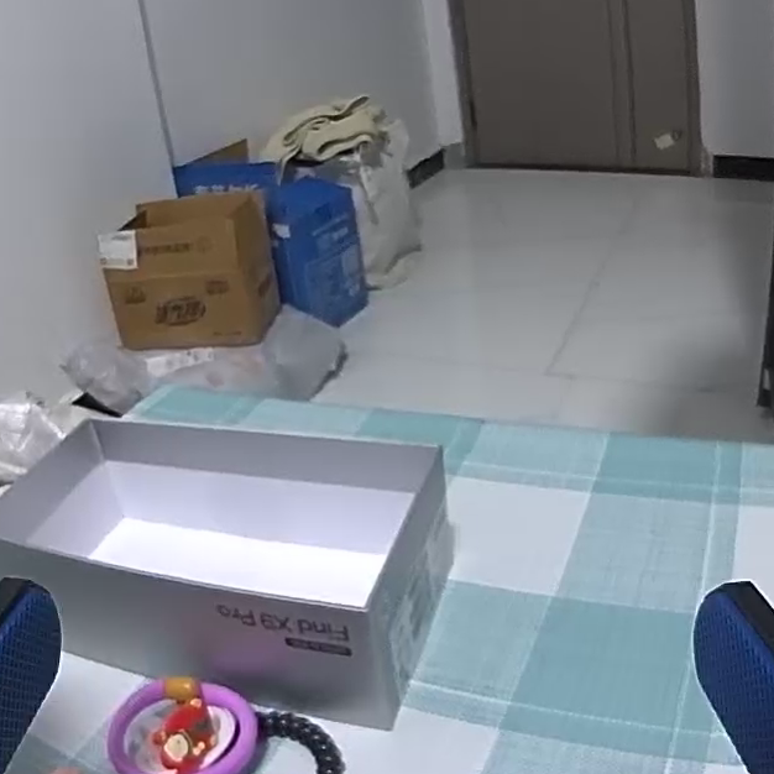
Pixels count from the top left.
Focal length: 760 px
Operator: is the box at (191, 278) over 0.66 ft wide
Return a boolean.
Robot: True
